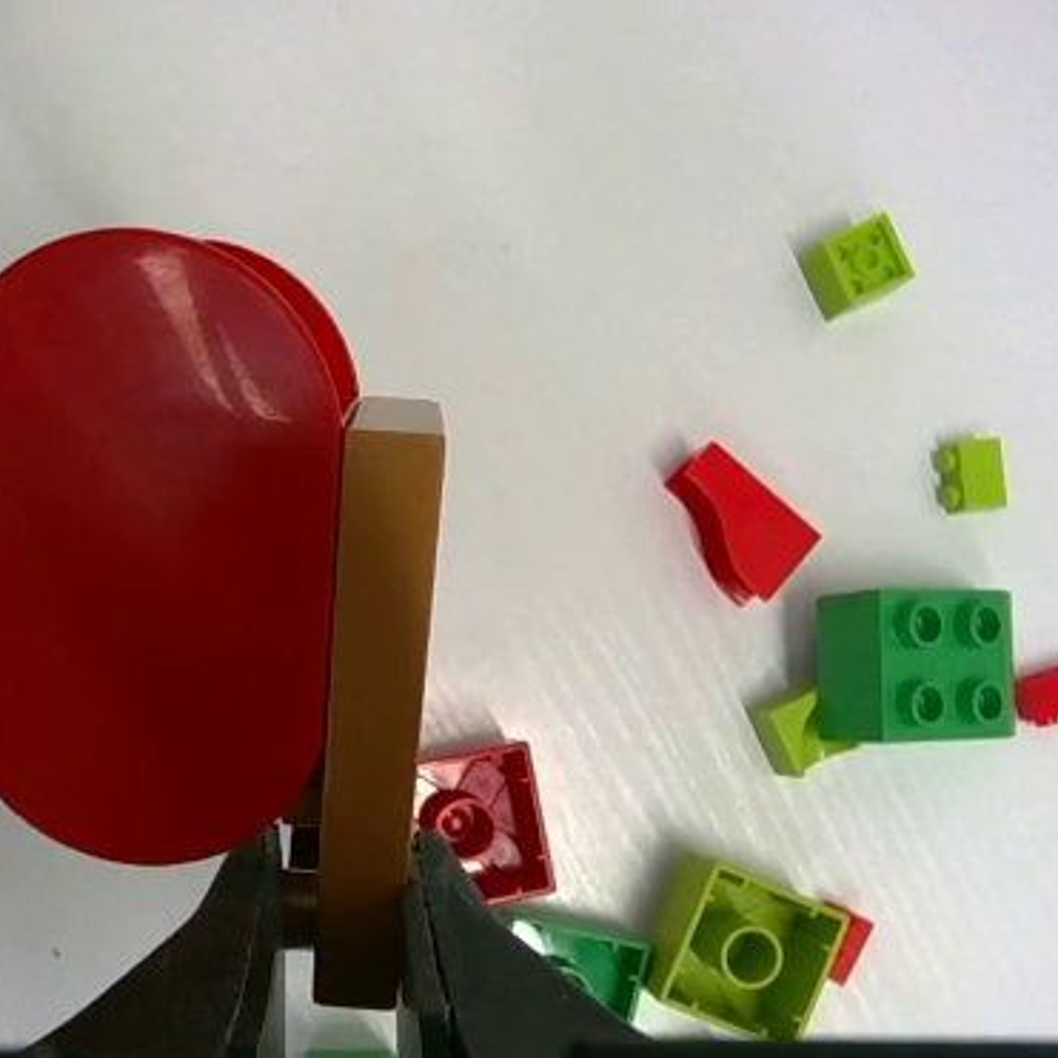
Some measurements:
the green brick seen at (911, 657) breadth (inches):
1.5
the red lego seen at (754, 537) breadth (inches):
0.8
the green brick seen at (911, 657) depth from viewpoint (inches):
9.0
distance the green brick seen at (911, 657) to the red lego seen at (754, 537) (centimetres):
4.0
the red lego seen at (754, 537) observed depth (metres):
0.240
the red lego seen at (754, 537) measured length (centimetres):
3.3
